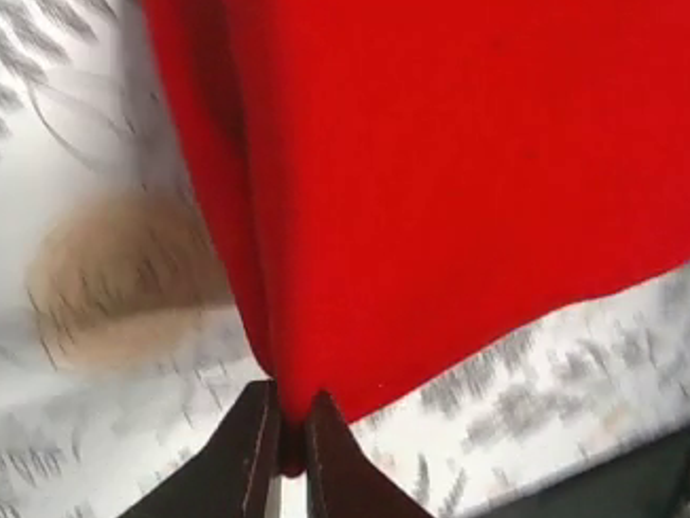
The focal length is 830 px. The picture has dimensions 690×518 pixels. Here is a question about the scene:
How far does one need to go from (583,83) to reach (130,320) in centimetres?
12.3

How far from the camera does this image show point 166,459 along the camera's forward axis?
0.615 ft

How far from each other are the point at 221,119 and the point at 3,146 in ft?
0.121

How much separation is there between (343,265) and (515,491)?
0.567ft

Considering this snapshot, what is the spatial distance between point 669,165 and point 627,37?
46 mm

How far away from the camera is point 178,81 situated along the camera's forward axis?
0.140 meters

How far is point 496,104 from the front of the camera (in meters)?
0.192

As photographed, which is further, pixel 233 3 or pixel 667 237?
pixel 667 237

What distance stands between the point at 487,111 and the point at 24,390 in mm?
116

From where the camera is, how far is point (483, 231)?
0.207m

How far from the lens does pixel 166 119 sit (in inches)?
5.87

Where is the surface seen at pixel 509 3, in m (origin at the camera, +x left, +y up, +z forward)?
(-0.035, 0.054, 0.181)

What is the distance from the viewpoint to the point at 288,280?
0.155 meters

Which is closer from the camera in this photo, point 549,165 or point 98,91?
point 98,91

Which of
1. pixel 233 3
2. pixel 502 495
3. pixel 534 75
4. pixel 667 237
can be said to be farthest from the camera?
pixel 502 495

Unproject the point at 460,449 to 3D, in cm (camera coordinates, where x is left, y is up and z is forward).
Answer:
(-3.7, -6.2, 27.0)

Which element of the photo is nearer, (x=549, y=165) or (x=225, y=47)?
(x=225, y=47)

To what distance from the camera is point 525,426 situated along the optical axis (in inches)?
11.44

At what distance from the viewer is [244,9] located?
139 mm

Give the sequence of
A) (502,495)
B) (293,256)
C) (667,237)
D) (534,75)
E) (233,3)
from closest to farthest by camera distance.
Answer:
1. (233,3)
2. (293,256)
3. (534,75)
4. (667,237)
5. (502,495)

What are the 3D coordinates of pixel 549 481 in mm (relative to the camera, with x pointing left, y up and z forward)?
(-79, -86, 323)

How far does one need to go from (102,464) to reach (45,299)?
46 mm

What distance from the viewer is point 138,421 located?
17.7cm
